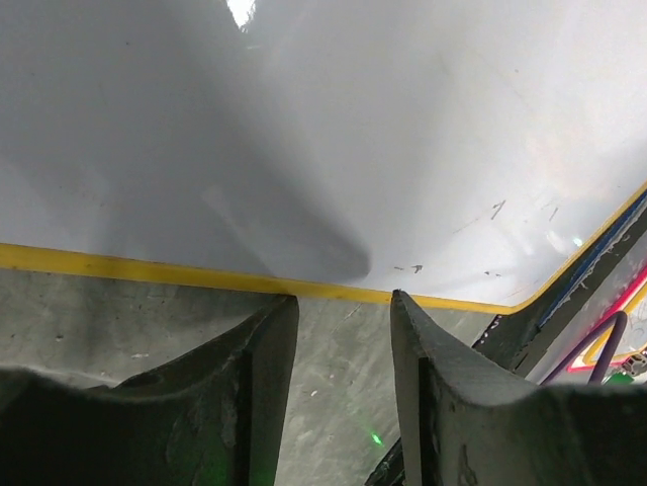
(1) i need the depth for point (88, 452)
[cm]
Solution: 4.3 cm, roughly.
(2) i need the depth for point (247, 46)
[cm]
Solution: 9.2 cm, roughly.
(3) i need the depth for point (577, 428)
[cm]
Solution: 3.0 cm, roughly.
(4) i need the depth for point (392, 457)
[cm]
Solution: 30.6 cm, roughly.
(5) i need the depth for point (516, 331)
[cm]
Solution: 28.6 cm, roughly.
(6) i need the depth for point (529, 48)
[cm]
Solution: 13.0 cm, roughly.
